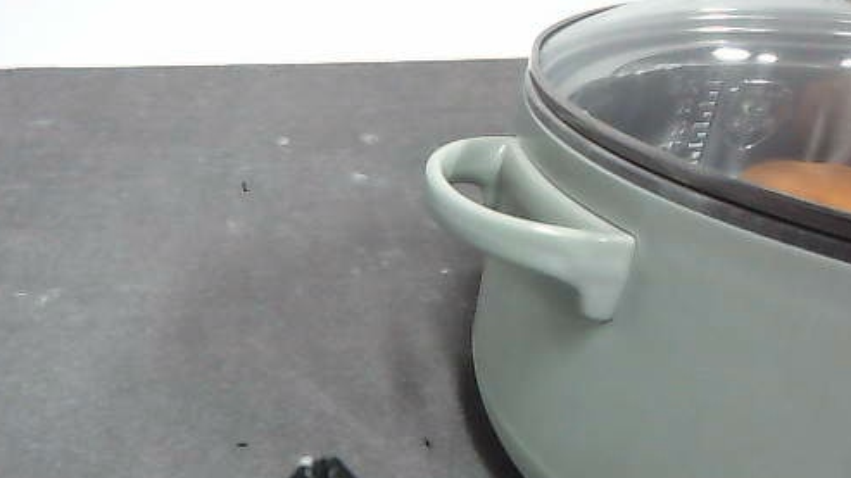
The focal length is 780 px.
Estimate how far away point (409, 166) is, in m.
0.532
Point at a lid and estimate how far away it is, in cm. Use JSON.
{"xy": [725, 85], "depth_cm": 31.3}
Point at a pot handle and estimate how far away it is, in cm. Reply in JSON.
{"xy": [587, 252], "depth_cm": 19.6}
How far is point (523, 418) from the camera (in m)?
0.257
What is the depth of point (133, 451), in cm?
30.0
